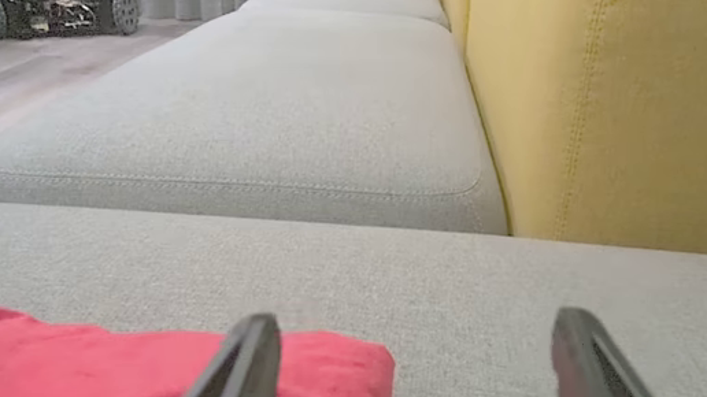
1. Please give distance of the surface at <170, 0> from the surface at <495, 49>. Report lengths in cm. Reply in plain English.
About 320.7 cm, straight-line.
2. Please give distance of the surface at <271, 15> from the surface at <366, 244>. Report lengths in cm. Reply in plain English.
About 110.1 cm, straight-line.
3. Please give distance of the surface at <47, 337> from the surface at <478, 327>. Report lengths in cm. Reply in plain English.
About 19.4 cm, straight-line.
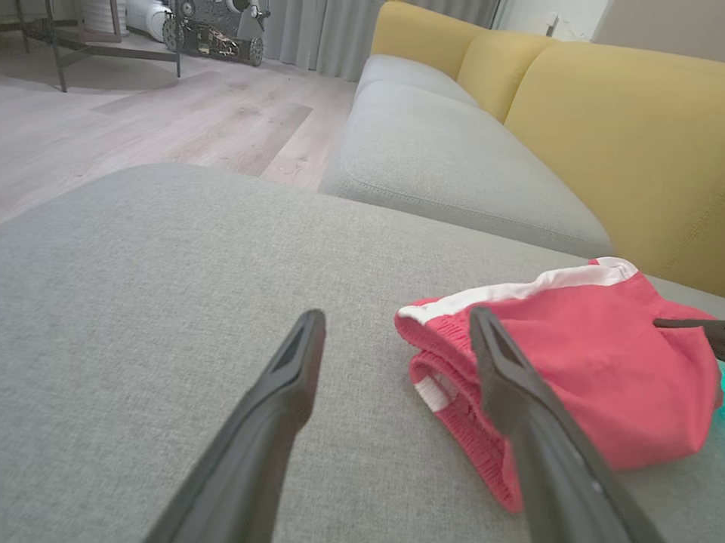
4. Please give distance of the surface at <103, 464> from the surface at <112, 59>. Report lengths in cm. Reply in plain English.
About 271.0 cm, straight-line.
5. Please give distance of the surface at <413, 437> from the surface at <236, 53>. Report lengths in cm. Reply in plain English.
About 331.4 cm, straight-line.
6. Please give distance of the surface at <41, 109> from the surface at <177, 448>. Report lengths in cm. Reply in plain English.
About 175.8 cm, straight-line.
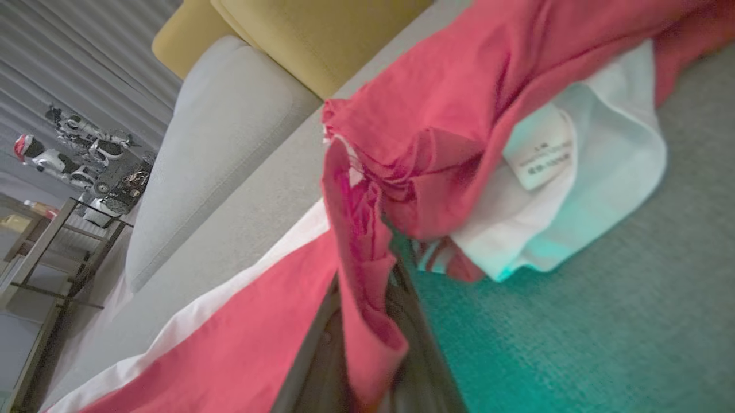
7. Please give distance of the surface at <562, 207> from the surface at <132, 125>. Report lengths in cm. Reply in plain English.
About 402.3 cm, straight-line.
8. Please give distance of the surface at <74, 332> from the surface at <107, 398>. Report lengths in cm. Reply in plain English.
About 255.8 cm, straight-line.
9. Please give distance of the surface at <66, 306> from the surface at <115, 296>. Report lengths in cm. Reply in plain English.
About 115.9 cm, straight-line.
